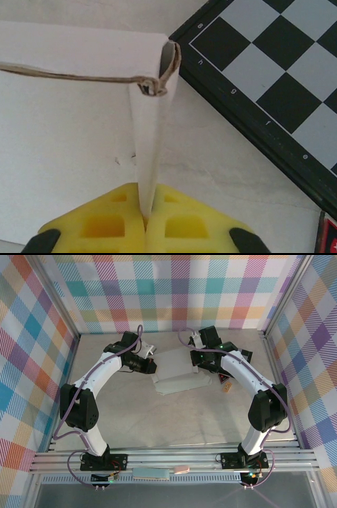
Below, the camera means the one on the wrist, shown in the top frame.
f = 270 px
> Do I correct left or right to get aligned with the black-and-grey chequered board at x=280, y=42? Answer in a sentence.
To reach the black-and-grey chequered board at x=280, y=42, the hand has to go right.
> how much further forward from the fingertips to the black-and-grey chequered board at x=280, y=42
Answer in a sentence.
The black-and-grey chequered board at x=280, y=42 lies ahead of the gripper tips, along the gripper axis, by 6.9 inches.
